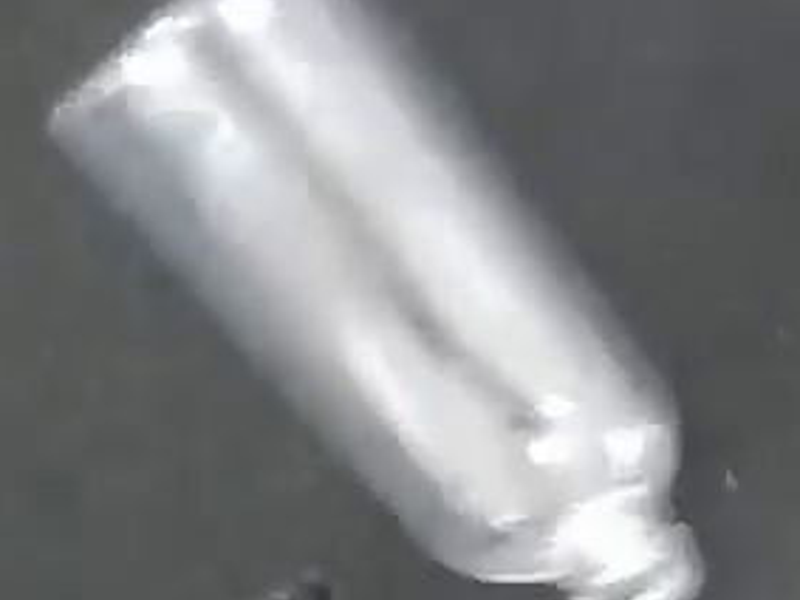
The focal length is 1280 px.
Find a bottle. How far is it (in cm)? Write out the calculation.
Position in the image: (267, 128)
Edges: (165, 9), (689, 599)
Apparent size = √((689 − 165)² + (599 − 9)²) = 789 px
Real size ≈ 12.6 cm
Depth = focal length × real size ÷ apparent size = 1280 × 12.6 ÷ 789 = 20.4 cm
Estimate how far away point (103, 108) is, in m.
0.185
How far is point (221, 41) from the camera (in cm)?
18.3
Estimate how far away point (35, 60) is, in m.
0.182
